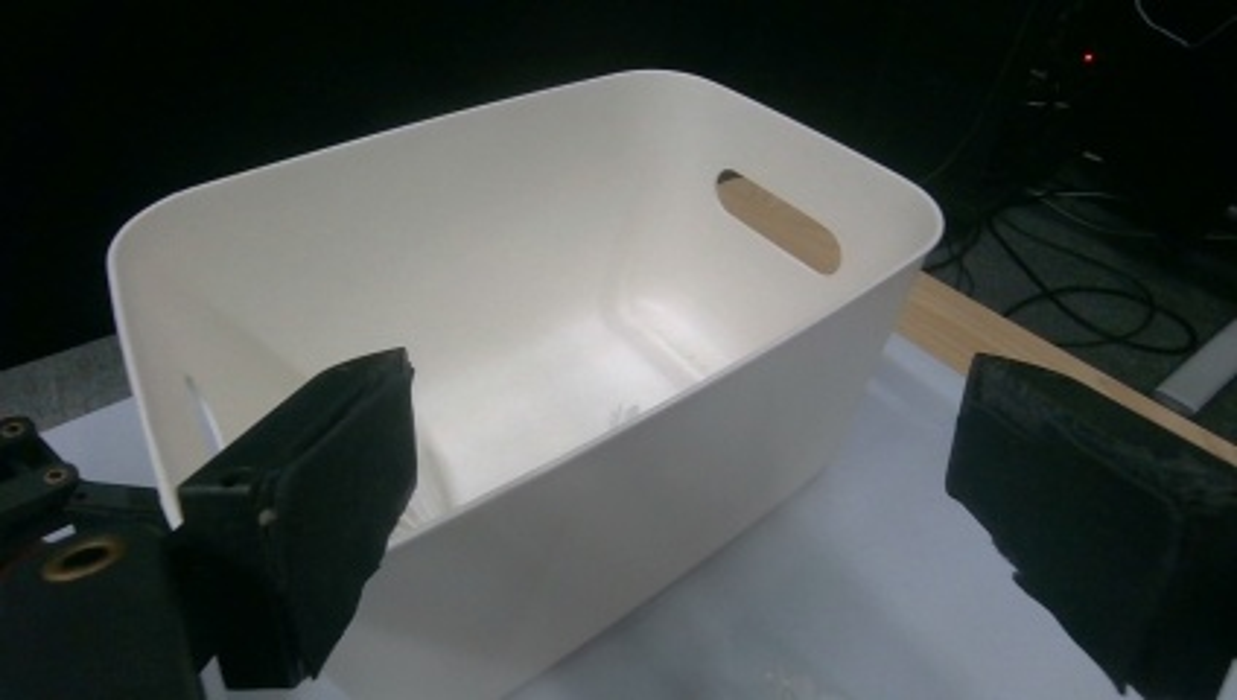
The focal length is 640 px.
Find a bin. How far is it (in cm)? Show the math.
Position in the image: (512, 112)
Edges: (480, 108), (624, 612)
Size in pixels = √((624 - 480)² + (612 - 108)²) = 524 px
Physical size ≈ 22.4 cm
Depth = focal length × physical size / size in pixels = 640 × 22.4 / 524 = 27.4 cm
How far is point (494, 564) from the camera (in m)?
0.163
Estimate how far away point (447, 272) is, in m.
0.321
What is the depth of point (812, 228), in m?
0.513
